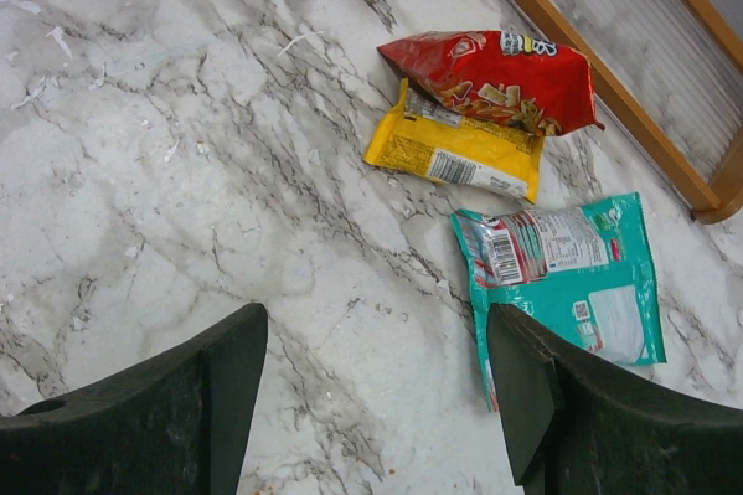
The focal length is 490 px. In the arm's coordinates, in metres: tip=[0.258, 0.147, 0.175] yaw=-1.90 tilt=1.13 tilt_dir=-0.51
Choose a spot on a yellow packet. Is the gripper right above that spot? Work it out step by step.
Yellow packet: pixel (426, 140)
Going straight down, the gripper lands at: (290, 336)
Error right in the image ≈ 0.080 m
Error up in the image ≈ 0.127 m
Image right, in the arm's axes = (cos(yaw), sin(yaw)) = (cos(-1.90), sin(-1.90)) = (-0.323, -0.946)
Image up, in the arm's axes = (-sin(yaw), cos(yaw)) = (0.946, -0.323)
Move = error right × image right + error up × image up = 0.080 × (-0.323, -0.946) + 0.127 × (0.946, -0.323) = (0.094, -0.117) m
Goal = tip + move = (0.258, 0.147) + (0.094, -0.117) = (0.352, 0.030) m
Length of the move = √(0.094² + (-0.117)²) = 0.150 m
Lined up (within 0.02 m)? 0.150 ≥ 0.02, so no
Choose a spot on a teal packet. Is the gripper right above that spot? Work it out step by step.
Teal packet: pixel (574, 267)
Going straight down, the gripper lands at: (290, 336)
Error right in the image ≈ 0.187 m
Error up in the image ≈ 0.046 m
Image right, in the arm's axes = (cos(yaw), sin(yaw)) = (cos(-1.90), sin(-1.90)) = (-0.323, -0.946)
Image up, in the arm's axes = (-sin(yaw), cos(yaw)) = (0.946, -0.323)
Move = error right × image right + error up × image up = 0.187 × (-0.323, -0.946) + 0.046 × (0.946, -0.323) = (-0.017, -0.192) m
Goal = tip + move = (0.258, 0.147) + (-0.017, -0.192) = (0.241, -0.045) m
Length of the move = √((-0.017)² + (-0.192)²) = 0.193 m
Lined up (within 0.02 m)? 0.193 ≥ 0.02, so no
